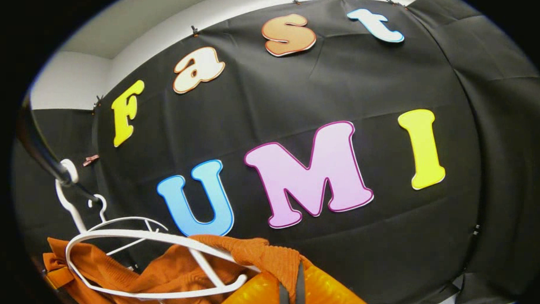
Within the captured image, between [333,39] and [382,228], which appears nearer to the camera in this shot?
[382,228]

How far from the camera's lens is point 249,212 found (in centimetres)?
58.4

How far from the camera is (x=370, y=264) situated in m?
0.48

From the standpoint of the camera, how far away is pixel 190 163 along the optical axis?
25.64 inches

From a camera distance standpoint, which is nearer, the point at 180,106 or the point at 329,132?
the point at 329,132

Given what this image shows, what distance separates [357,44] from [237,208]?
2.761ft

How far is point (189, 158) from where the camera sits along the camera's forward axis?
0.65 metres

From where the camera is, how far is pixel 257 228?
571 millimetres

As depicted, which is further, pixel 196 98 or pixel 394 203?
pixel 196 98

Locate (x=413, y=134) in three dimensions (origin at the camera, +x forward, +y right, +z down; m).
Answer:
(0.488, 0.466, -0.086)

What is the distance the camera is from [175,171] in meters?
0.66

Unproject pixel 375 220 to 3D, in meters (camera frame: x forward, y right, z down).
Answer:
(0.495, 0.333, 0.241)

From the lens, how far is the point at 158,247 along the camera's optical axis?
2.198 ft

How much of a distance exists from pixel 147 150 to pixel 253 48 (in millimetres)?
650

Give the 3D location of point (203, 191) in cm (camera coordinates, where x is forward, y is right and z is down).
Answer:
(62.8, -24.0, 15.2)

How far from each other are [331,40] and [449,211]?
89.4 centimetres

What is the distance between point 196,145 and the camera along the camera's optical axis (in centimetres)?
65.5

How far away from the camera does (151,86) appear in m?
0.73

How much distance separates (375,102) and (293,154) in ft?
1.12

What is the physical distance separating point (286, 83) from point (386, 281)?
93.2 cm

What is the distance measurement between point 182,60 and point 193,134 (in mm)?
441
